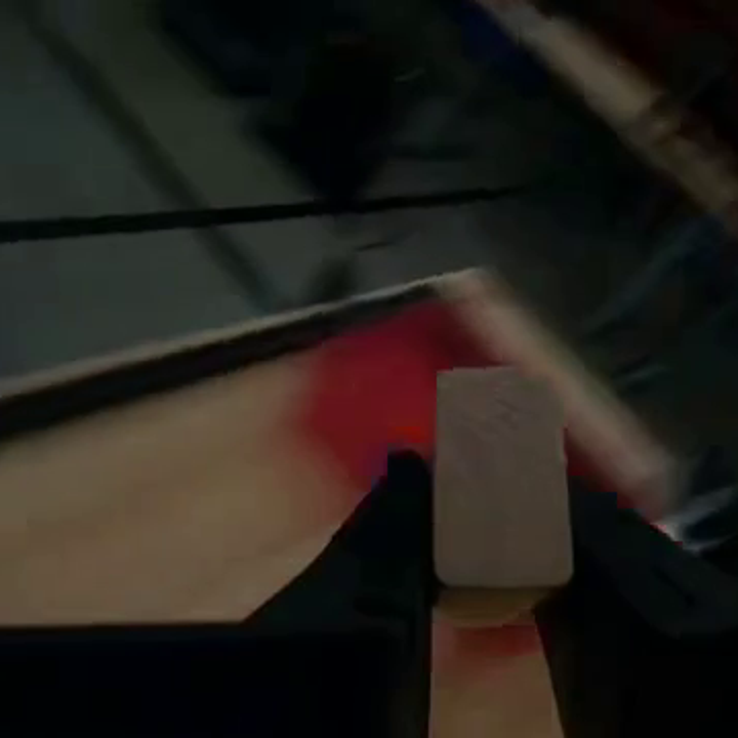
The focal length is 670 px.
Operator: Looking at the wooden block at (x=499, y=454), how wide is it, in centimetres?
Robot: 1.5 centimetres
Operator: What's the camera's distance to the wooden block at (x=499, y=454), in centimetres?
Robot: Looks like 8.0 centimetres.
